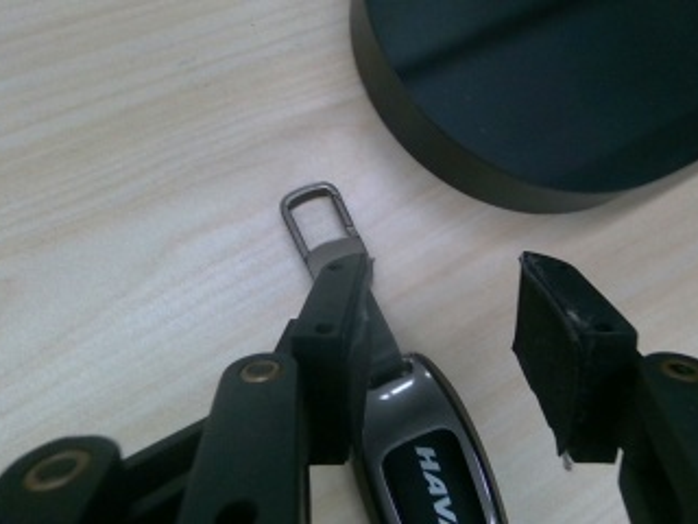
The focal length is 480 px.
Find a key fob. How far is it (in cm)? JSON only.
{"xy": [426, 481], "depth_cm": 14.4}
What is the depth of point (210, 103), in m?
0.167
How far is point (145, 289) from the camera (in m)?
0.153
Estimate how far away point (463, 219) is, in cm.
17.9
